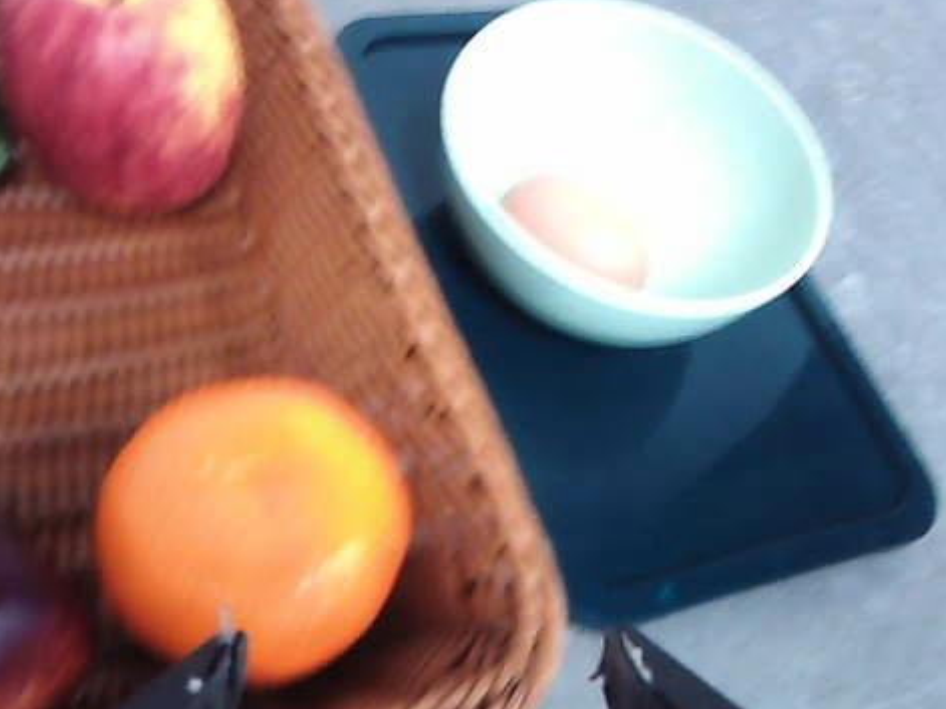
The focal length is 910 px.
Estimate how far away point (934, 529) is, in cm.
34.3
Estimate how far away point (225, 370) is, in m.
0.292
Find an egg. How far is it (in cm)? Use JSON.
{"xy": [561, 211], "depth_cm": 36.3}
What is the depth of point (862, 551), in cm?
32.2
